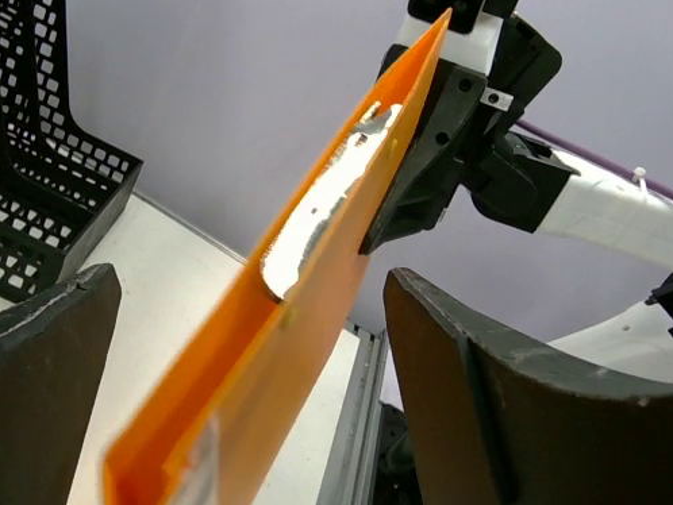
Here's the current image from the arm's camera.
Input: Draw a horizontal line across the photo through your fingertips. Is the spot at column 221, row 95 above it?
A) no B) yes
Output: B
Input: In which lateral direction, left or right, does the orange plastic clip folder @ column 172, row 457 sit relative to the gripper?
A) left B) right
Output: A
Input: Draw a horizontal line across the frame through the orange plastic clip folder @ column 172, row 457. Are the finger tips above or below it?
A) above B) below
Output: A
